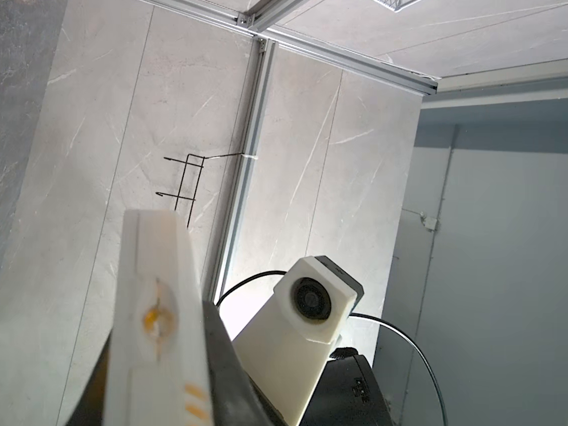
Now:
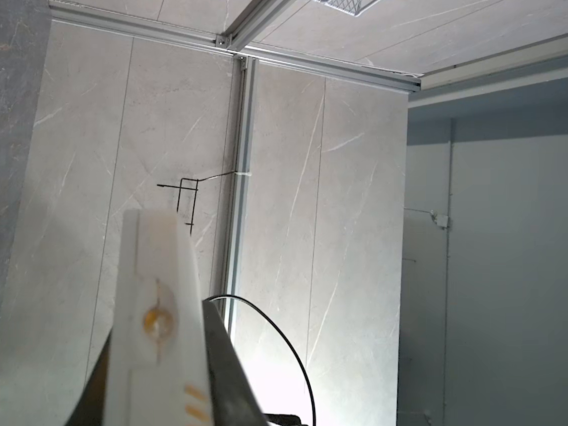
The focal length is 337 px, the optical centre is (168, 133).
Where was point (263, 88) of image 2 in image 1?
[279, 73]
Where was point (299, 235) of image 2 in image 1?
[297, 222]
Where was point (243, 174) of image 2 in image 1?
[249, 157]
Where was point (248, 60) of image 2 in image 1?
[267, 43]
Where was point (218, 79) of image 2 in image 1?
[235, 59]
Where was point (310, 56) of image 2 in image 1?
[330, 46]
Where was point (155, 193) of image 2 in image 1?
[161, 165]
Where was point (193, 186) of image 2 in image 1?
[199, 163]
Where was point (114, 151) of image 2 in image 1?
[124, 119]
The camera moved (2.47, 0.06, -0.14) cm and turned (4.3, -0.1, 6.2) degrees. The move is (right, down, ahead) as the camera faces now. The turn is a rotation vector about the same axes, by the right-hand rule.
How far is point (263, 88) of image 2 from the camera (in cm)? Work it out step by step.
Match in image 1: (279, 73)
Lens distortion: small
Corrected for the turn = (279, 73) rotated by (-4.3, 0.1, -6.2) degrees = (273, 87)
Parallax in x = 273 - 263 = 10 px
Pixels from centre = 273 - 168 = 105 px
Depth = (focal length · move right - pixels from centre · move ahead) / parallax = (337 · 2.47 - 105 · (-0.14)) / 10 = (832.39 - (-14.7)) / 10 = 847.09 / 10 = 84.7 cm
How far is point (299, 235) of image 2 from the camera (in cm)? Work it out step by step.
Match in image 1: (297, 222)
Lens distortion: small, but non-square pixels can throw off triangulation
Estimated depth ≈ 83.1 cm
